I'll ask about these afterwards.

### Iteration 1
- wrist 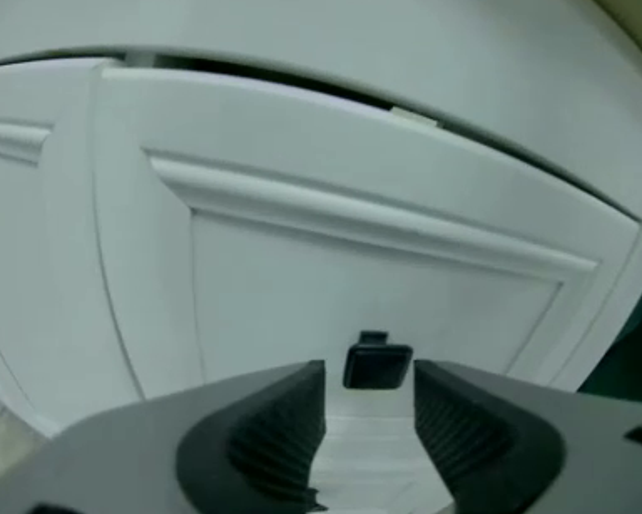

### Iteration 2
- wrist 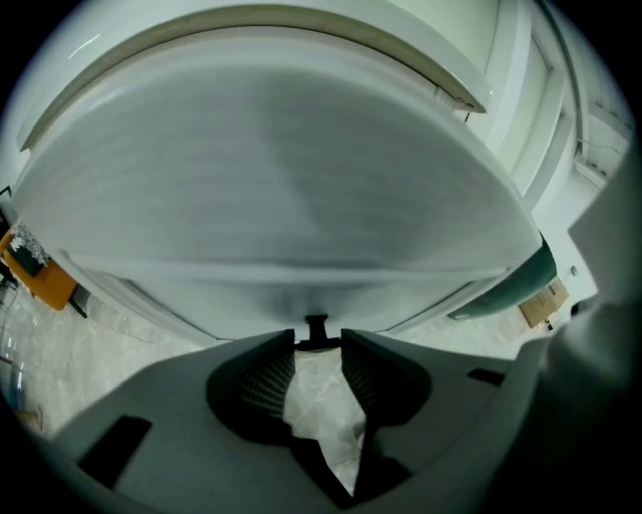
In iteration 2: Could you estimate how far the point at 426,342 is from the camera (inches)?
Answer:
24.0 inches.
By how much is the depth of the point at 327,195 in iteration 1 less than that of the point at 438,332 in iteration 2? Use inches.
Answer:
22.3 inches.
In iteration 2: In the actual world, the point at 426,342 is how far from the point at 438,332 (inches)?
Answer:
4.7 inches.
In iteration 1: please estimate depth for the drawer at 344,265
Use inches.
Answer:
4.0 inches.
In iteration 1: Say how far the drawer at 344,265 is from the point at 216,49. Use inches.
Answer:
3.7 inches.
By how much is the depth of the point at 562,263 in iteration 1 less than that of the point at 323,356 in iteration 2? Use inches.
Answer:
16.4 inches.
